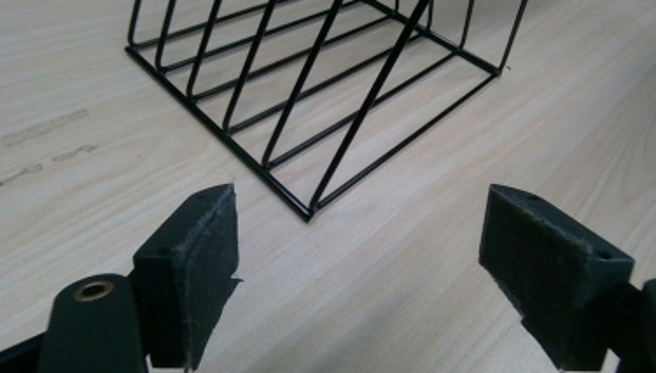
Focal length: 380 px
Depth estimate for the spot at (513, 253), please. Tell me briefly.
About 8.8 cm from the camera.
Depth estimate for the spot at (609, 30), please. Tell me briefly.
About 35.4 cm from the camera.
Depth estimate for the spot at (179, 105), please. Tell me briefly.
About 20.7 cm from the camera.
Depth estimate for the spot at (348, 41), please. Tell me briefly.
About 27.5 cm from the camera.
Depth estimate for the spot at (361, 368), please. Tell me briefly.
About 13.7 cm from the camera.
